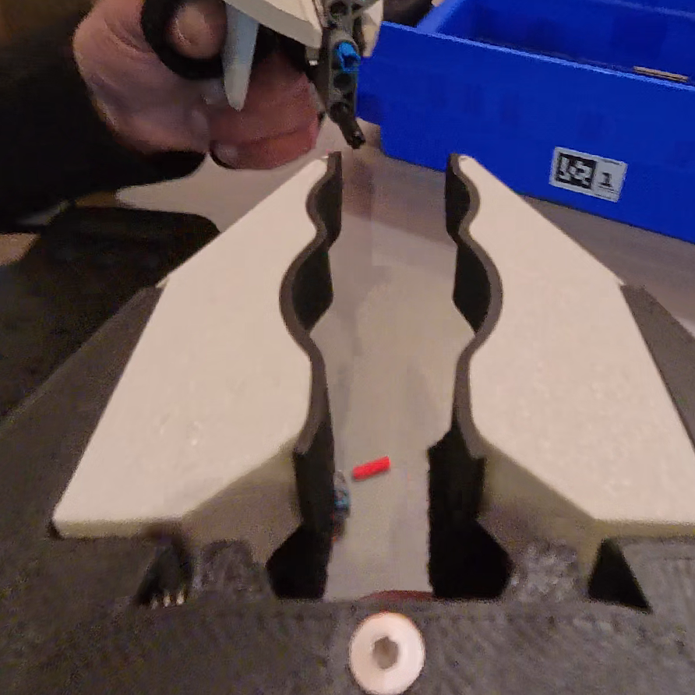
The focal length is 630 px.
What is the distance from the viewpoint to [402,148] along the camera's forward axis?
1.296 feet

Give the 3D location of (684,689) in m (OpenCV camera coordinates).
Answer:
(0.026, 0.025, 0.052)

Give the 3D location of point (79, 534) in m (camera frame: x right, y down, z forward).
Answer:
(-0.026, 0.017, 0.069)

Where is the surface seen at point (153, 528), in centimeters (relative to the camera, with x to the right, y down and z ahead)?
(-1.9, 1.7, 6.9)

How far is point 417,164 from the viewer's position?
1.319 feet

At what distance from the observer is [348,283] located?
34.6 centimetres

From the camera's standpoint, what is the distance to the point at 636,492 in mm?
68

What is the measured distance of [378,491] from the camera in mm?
279

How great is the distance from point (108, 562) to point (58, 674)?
12 millimetres

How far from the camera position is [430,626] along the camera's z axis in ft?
0.187

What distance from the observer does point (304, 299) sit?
0.331 feet

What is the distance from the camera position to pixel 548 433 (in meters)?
0.074

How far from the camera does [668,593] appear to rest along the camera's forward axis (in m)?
0.061
